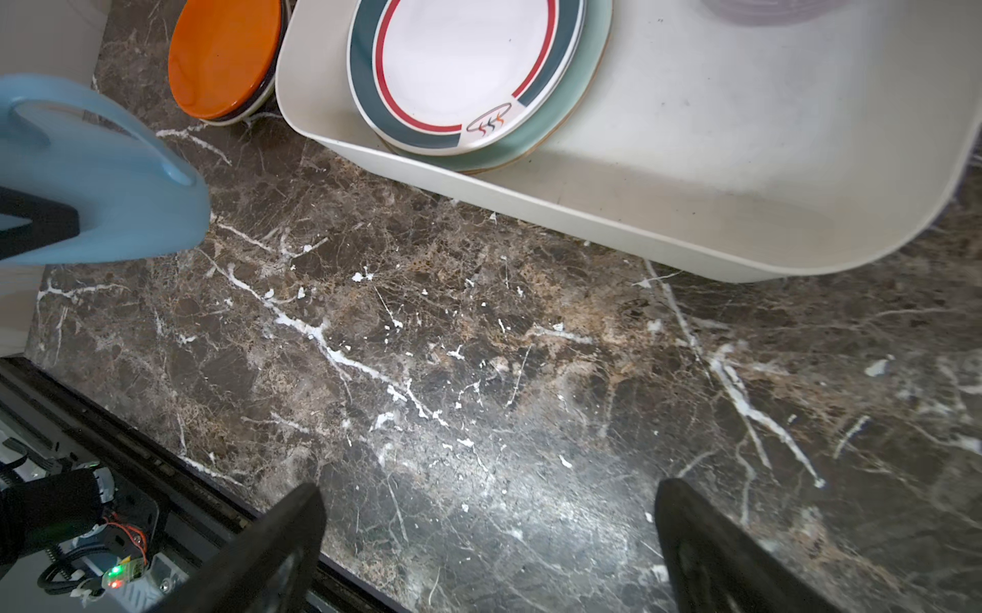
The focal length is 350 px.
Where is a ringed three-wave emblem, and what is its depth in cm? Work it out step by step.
Pixel: (489, 122)
Opposite edges: (473, 132), (509, 110)
Size in pixels = √((509 - 473)² + (132 - 110)²) = 42 px
Actual size ≈ 2.9 cm
Depth = focal length · actual size / size in pixels = 350 · 2.9 / 42 = 24.2 cm
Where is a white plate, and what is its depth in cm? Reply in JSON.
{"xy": [455, 67], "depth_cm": 25.8}
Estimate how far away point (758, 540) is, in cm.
19.9
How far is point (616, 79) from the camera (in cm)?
24.1
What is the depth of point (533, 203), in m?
0.177
